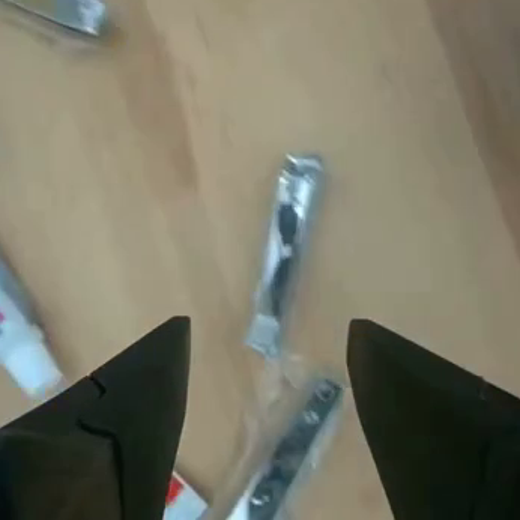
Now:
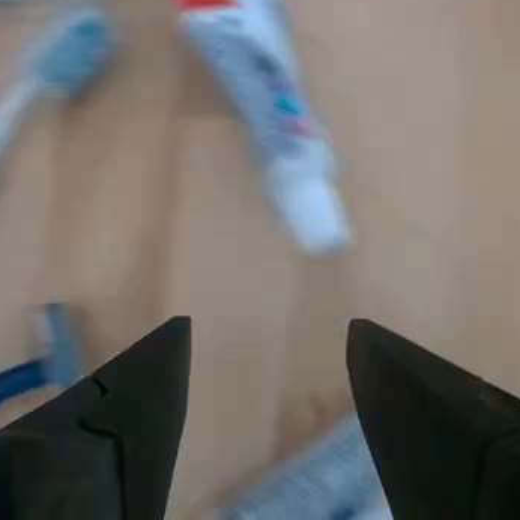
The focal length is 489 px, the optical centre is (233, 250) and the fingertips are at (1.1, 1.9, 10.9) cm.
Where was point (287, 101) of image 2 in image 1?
out of view
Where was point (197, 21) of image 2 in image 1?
out of view
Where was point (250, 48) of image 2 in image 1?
out of view
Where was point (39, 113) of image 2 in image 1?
out of view
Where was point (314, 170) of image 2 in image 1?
[11, 342]
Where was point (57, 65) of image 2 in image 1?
out of view
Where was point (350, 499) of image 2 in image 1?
out of view
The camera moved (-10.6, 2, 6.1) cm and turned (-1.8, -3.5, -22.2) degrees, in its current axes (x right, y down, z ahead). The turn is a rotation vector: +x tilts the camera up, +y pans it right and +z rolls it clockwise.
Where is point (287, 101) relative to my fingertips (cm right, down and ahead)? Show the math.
Same point in image 1: out of view, so can't triangulate
Depth ~ 14.6 cm
Right of the camera = (x - centre x) * depth / focal length = (287 - 233) * 14.6 / 489 = 1.6 cm
Down from the camera = (y - centre y) * depth / focal length = (101 - 250) * 14.6 / 489 = -4.4 cm
From the fingertips = (right, down, depth) - fingertips = (1.6, -4.4, 14.6) - (1.1, 1.9, 10.9) = (0.5, -6.3, 3.7) cm
Would closing now pinch that exact spot? no
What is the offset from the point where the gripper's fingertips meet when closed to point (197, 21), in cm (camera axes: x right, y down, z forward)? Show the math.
Same point in image 1: out of view, so can't triangulate
Depth ~ 16.3 cm
Right of the camera = (x - centre x) * depth / focal length = (197 - 233) * 16.3 / 489 = -1.2 cm
Down from the camera = (y - centre y) * depth / focal length = (21 - 250) * 16.3 / 489 = -7.6 cm
From the fingertips = (right, down, depth) - fingertips = (-1.2, -7.6, 16.3) - (1.1, 1.9, 10.9) = (-2.3, -9.5, 5.4) cm
Would closing now pinch that exact spot? no
